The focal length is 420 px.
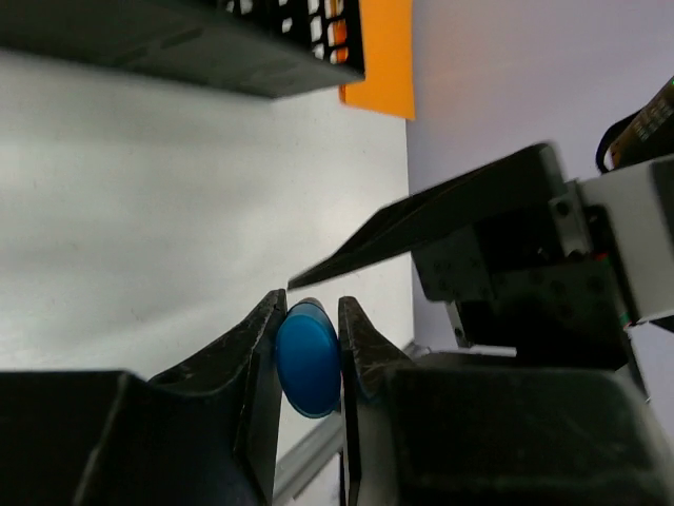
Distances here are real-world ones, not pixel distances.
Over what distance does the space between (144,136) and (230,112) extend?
0.281 feet

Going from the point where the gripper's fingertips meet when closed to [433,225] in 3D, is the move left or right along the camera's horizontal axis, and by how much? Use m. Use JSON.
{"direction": "right", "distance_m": 0.050}

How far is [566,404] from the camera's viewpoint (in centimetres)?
3.2

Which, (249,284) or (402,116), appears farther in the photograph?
(402,116)

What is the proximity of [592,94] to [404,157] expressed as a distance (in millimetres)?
302

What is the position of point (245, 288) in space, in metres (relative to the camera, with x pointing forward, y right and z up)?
(0.328, -0.066, -0.025)

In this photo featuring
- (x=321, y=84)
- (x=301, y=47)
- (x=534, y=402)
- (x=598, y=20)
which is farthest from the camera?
(x=598, y=20)

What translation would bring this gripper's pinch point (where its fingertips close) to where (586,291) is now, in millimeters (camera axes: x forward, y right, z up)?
(10, 105, 3)

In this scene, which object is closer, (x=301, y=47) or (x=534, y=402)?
(x=534, y=402)

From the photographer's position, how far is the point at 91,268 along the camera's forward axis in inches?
8.48

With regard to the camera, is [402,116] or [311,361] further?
[402,116]

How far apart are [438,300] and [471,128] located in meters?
0.580

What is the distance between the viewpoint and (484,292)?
0.200 m

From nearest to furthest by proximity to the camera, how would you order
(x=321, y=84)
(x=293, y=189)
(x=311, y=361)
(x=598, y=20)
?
(x=311, y=361)
(x=321, y=84)
(x=293, y=189)
(x=598, y=20)

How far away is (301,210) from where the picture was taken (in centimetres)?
40.5

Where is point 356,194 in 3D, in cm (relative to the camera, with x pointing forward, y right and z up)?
(52.0, 3.4, 7.8)

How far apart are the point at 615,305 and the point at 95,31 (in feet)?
0.761

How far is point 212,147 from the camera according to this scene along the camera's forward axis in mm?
295

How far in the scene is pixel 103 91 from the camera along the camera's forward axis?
22.2cm

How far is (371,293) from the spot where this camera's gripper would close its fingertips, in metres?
0.416

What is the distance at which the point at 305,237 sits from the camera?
411 mm

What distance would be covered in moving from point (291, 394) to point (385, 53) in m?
0.628

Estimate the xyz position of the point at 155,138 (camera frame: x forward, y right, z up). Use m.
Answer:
(0.252, -0.107, 0.072)

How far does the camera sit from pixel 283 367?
0.270 ft

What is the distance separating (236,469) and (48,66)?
0.729ft

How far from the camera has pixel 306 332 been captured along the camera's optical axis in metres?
0.105

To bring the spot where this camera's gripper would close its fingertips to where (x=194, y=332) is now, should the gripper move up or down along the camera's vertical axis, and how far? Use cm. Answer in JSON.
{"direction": "down", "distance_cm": 3.4}
